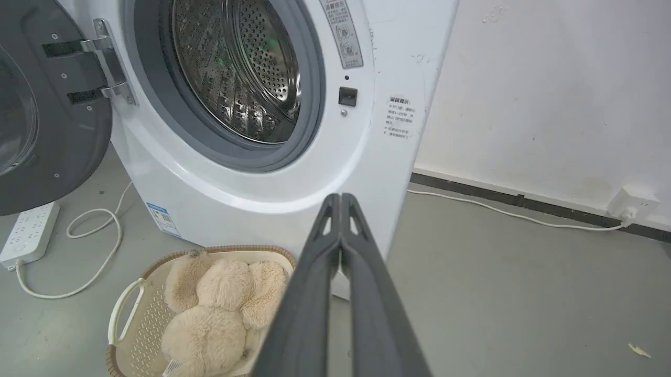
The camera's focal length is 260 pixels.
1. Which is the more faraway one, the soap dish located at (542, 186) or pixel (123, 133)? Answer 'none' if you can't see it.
none
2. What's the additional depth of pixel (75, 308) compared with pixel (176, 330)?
0.142 m.
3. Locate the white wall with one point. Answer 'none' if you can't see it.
(550, 95)
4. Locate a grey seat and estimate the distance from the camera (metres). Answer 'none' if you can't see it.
none
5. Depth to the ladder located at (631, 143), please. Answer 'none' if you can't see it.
none
